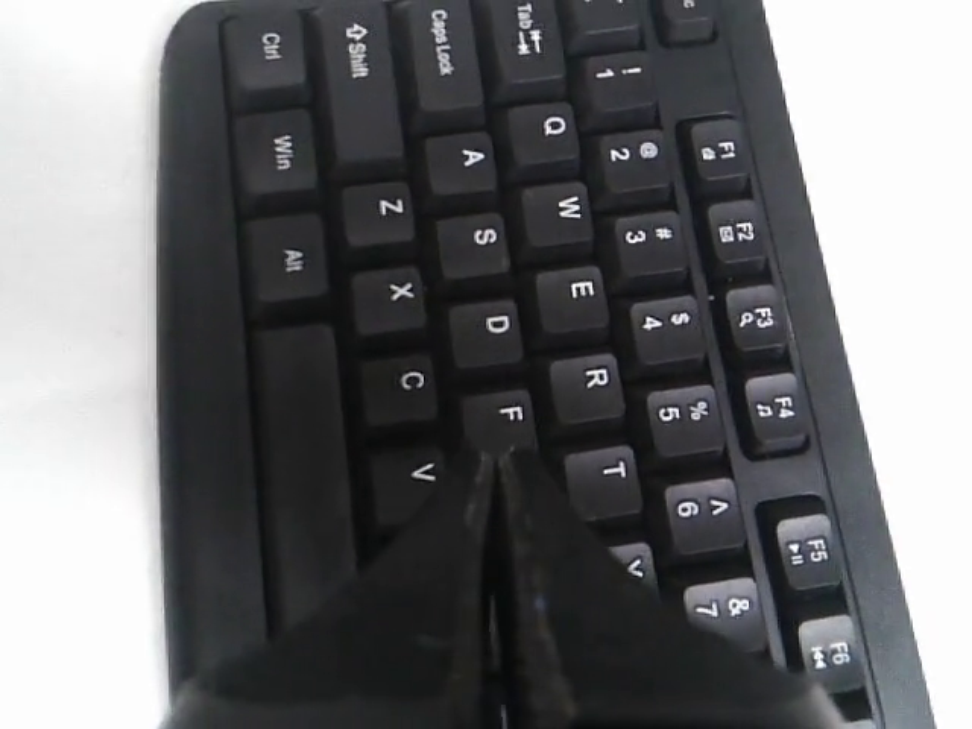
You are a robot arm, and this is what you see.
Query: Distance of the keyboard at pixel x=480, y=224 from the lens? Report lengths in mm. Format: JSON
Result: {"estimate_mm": 158}
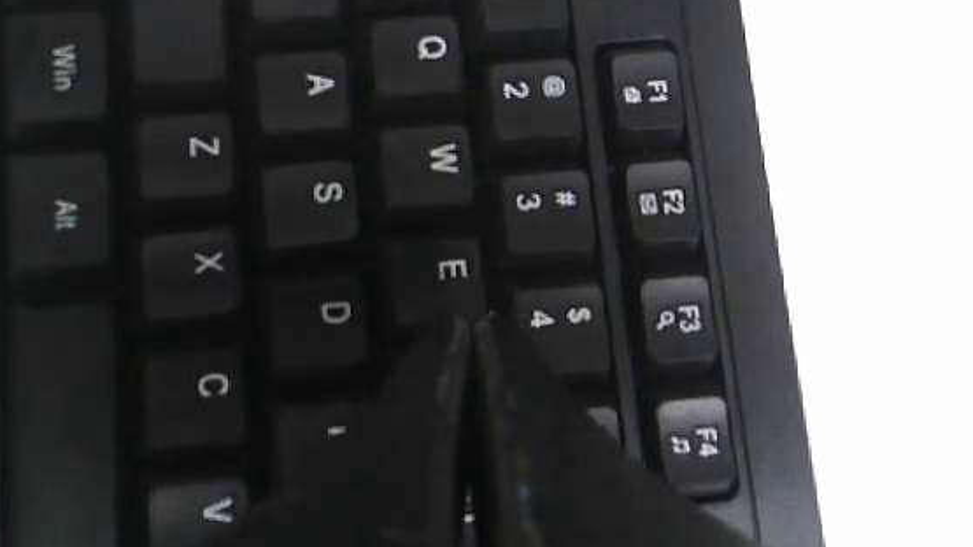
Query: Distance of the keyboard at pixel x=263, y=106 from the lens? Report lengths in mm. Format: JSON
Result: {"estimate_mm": 139}
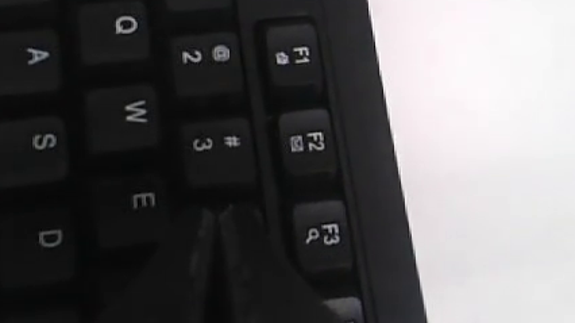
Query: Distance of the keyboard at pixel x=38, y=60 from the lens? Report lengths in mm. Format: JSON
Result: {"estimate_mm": 138}
